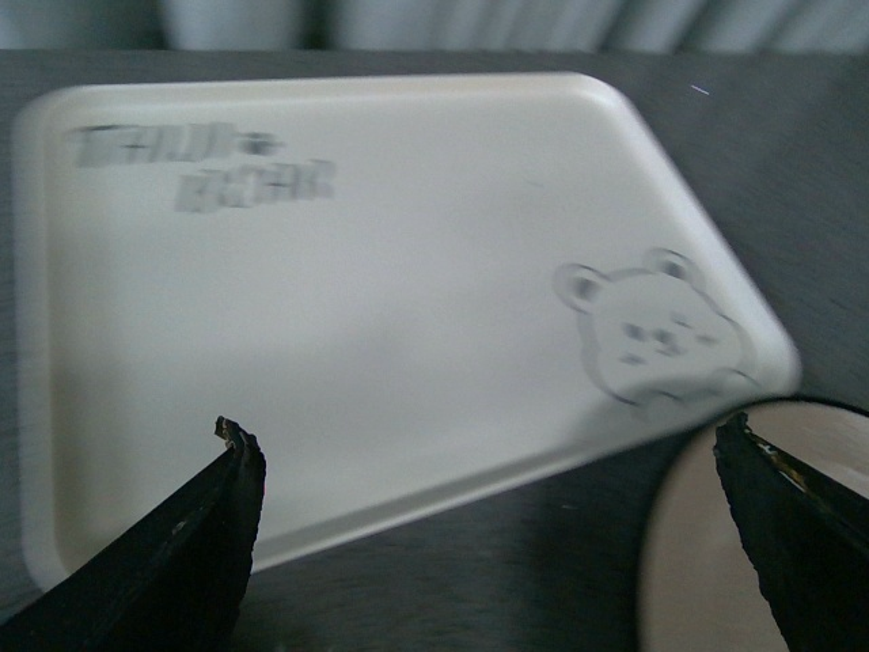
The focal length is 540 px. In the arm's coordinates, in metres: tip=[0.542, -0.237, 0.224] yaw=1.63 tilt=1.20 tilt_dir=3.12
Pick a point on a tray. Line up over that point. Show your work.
Tray: pixel (530, 279)
Spot straight below the gripper: (374, 606)
Offset right in the image ≈ 0.077 m
Offset up in the image ≈ 0.179 m
Image right, in the arm's axes = (cos(yaw), sin(yaw)) = (cos(1.63), sin(1.63)) = (-0.059, 0.998)
Image up, in the arm's axes = (-sin(yaw), cos(yaw)) = (-0.998, -0.059)
Move = offset right × image right + offset up × image up = 0.077 × (-0.059, 0.998) + 0.179 × (-0.998, -0.059) = (-0.183, 0.066) m
Goal = tip + move = (0.542, -0.237) + (-0.183, 0.066) = (0.359, -0.171) m
Length of the move = √((-0.183)² + 0.066²) = 0.195 m
Lined up before moving (within 0.02 m)? 0.195 ≥ 0.02, so no
